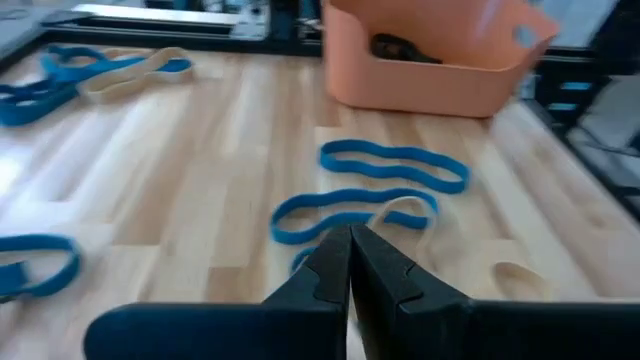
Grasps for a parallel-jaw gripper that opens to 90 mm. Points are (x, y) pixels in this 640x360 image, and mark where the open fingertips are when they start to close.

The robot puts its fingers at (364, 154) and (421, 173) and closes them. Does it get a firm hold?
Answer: No

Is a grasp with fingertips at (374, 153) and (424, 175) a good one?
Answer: No

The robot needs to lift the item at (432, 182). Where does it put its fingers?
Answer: [[387, 187], [388, 142]]

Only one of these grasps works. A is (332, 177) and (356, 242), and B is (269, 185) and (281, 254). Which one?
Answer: A

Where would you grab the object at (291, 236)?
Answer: [[360, 185], [374, 237]]

